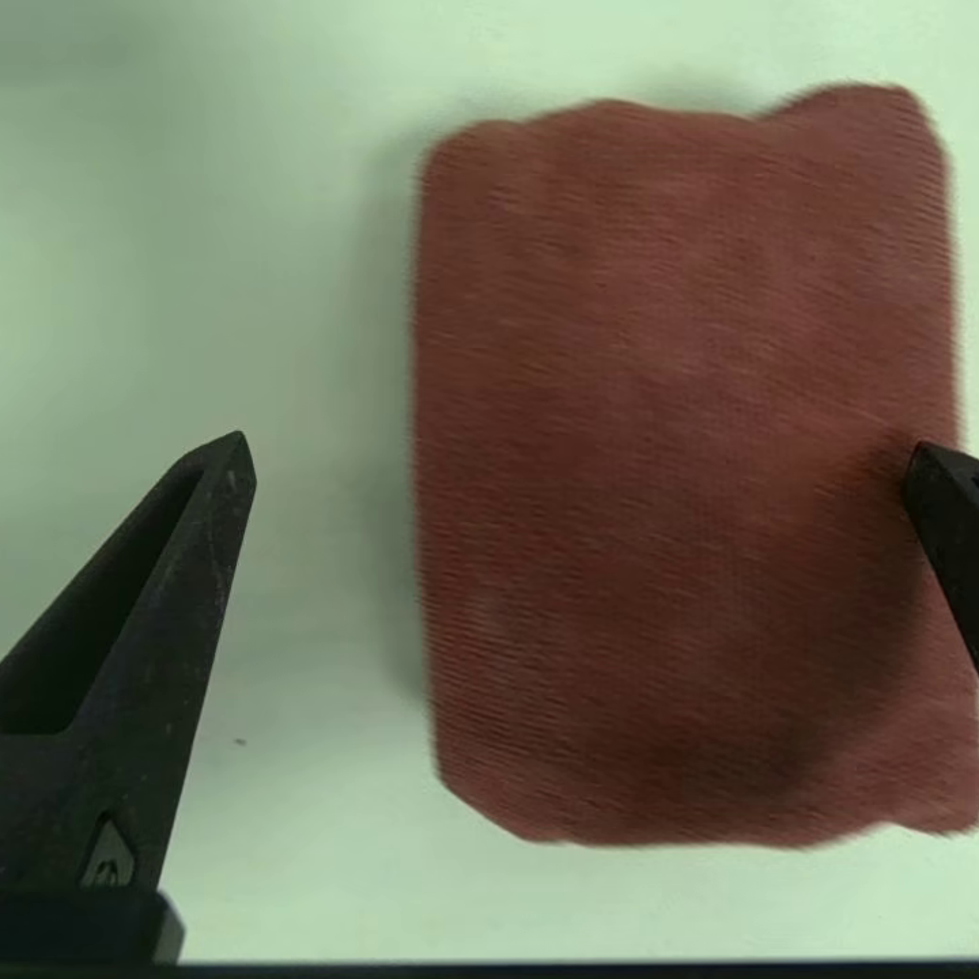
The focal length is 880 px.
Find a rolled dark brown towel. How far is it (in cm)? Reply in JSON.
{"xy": [687, 462], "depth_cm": 12.8}
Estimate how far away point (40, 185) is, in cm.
17.9
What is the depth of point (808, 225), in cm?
12.8
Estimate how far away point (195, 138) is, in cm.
17.9
